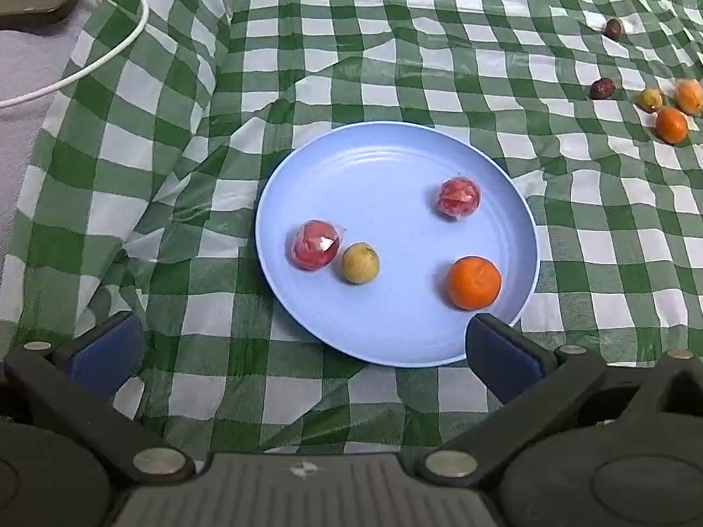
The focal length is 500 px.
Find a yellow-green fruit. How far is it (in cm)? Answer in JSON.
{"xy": [361, 258], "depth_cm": 31.7}
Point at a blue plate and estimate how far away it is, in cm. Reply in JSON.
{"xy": [373, 180], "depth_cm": 37.8}
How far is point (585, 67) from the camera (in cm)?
47.8
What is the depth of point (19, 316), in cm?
17.7
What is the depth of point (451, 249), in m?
0.34
